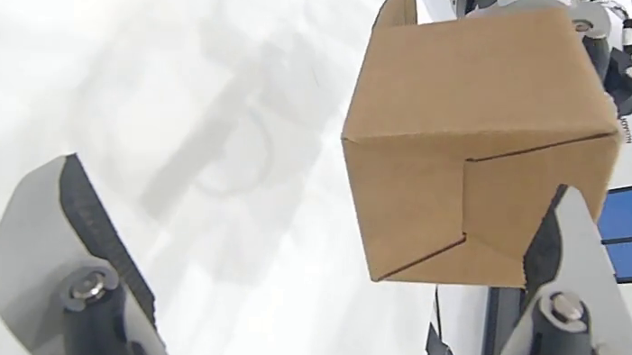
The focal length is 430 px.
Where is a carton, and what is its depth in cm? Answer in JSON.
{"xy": [480, 118], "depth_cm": 12.7}
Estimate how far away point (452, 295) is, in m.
1.867
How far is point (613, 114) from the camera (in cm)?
11.8
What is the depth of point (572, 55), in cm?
14.1
